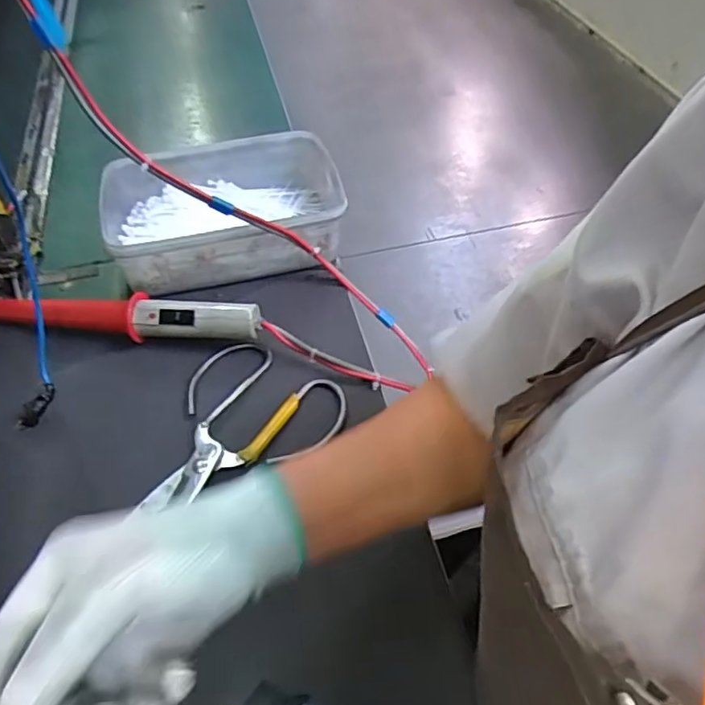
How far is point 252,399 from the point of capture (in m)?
0.48

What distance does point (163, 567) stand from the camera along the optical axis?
0.26 m

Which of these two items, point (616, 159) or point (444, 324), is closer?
point (444, 324)

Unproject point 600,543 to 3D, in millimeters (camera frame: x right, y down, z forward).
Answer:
(81, 63, 198)

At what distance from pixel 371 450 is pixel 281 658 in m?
0.14

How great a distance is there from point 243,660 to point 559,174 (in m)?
2.11

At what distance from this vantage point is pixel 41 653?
0.777ft

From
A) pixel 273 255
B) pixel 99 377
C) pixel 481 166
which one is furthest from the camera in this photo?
pixel 481 166

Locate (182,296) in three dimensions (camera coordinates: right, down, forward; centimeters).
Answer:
(-16.4, -5.4, 56.5)

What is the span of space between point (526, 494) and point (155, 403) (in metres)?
0.34

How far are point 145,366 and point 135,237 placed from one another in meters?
0.15

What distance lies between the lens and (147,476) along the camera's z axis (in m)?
0.44

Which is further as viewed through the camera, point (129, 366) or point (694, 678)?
point (129, 366)

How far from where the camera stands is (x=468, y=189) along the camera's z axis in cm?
203.8

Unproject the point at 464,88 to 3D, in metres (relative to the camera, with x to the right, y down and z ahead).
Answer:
(0.451, -1.076, 2.431)

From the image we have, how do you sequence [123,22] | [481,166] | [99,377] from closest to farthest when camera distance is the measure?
[99,377] < [123,22] < [481,166]

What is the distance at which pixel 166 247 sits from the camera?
1.673 ft

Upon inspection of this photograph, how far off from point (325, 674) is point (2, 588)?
22.2cm

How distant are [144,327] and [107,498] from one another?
147mm

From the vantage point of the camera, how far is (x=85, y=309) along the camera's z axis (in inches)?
20.25

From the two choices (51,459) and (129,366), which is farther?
(129,366)

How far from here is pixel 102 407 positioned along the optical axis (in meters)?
0.48

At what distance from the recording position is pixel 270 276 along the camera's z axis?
57.5 cm
